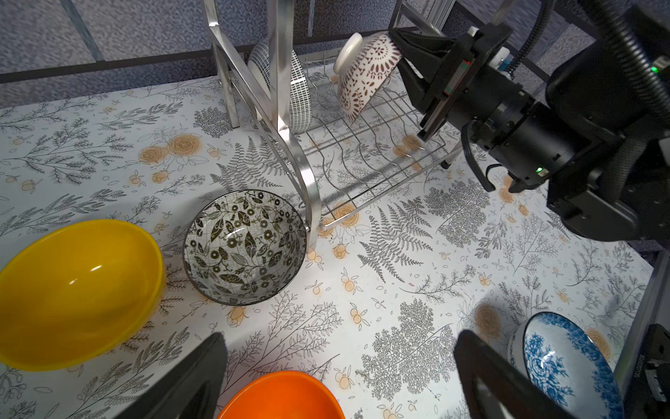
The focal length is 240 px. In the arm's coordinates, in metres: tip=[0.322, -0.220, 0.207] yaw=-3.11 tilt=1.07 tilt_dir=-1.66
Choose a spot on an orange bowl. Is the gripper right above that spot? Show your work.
Orange bowl: pixel (283, 396)
Where the gripper would land: (299, 362)
Offset right in the picture ≈ -0.014 m
Offset up in the picture ≈ -0.026 m
Picture right, in the arm's axes = (cos(yaw), sin(yaw)) = (cos(-3.11), sin(-3.11)) = (-1.000, -0.032)
Picture up, in the arm's axes = (-sin(yaw), cos(yaw)) = (0.032, -1.000)
Move = offset right × picture right + offset up × picture up = -0.014 × (-1.000, -0.032) + (-0.026) × (0.032, -1.000) = (0.013, 0.026) m
New position = tip + move = (0.322, -0.220) + (0.013, 0.026) = (0.335, -0.194) m
Length of the move = √(0.013² + 0.026²) = 0.029 m
Lined up (within 0.02 m)? 0.029 ≥ 0.02, so no
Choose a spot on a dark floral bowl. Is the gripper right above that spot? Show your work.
Dark floral bowl: pixel (244, 247)
Where the gripper would land: (299, 362)
Offset right in the picture ≈ -0.078 m
Offset up in the picture ≈ 0.110 m
Picture right, in the arm's axes = (cos(yaw), sin(yaw)) = (cos(-3.11), sin(-3.11)) = (-1.000, -0.032)
Picture up, in the arm's axes = (-sin(yaw), cos(yaw)) = (0.032, -1.000)
Move = offset right × picture right + offset up × picture up = -0.078 × (-1.000, -0.032) + 0.110 × (0.032, -1.000) = (0.082, -0.108) m
New position = tip + move = (0.322, -0.220) + (0.082, -0.108) = (0.404, -0.328) m
Length of the move = √(0.082² + (-0.108)²) = 0.136 m
Lined up (within 0.02 m)? 0.136 ≥ 0.02, so no
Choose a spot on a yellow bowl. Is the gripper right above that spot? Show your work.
Yellow bowl: pixel (79, 289)
Where the gripper would land: (299, 362)
Offset right in the picture ≈ -0.211 m
Offset up in the picture ≈ 0.052 m
Picture right, in the arm's axes = (cos(yaw), sin(yaw)) = (cos(-3.11), sin(-3.11)) = (-1.000, -0.032)
Picture up, in the arm's axes = (-sin(yaw), cos(yaw)) = (0.032, -1.000)
Move = offset right × picture right + offset up × picture up = -0.211 × (-1.000, -0.032) + 0.052 × (0.032, -1.000) = (0.213, -0.045) m
New position = tip + move = (0.322, -0.220) + (0.213, -0.045) = (0.535, -0.265) m
Length of the move = √(0.213² + (-0.045)²) = 0.218 m
Lined up (within 0.02 m)? 0.218 ≥ 0.02, so no
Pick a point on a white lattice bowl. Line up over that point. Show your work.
White lattice bowl: pixel (299, 94)
Where the gripper would land: (299, 362)
Offset right in the picture ≈ -0.032 m
Offset up in the picture ≈ 0.245 m
Picture right, in the arm's axes = (cos(yaw), sin(yaw)) = (cos(-3.11), sin(-3.11)) = (-1.000, -0.032)
Picture up, in the arm's axes = (-sin(yaw), cos(yaw)) = (0.032, -1.000)
Move = offset right × picture right + offset up × picture up = -0.032 × (-1.000, -0.032) + 0.245 × (0.032, -1.000) = (0.040, -0.244) m
New position = tip + move = (0.322, -0.220) + (0.040, -0.244) = (0.362, -0.464) m
Length of the move = √(0.040² + (-0.244)²) = 0.247 m
Lined up to begin with (within 0.02 m)? 0.247 ≥ 0.02, so no
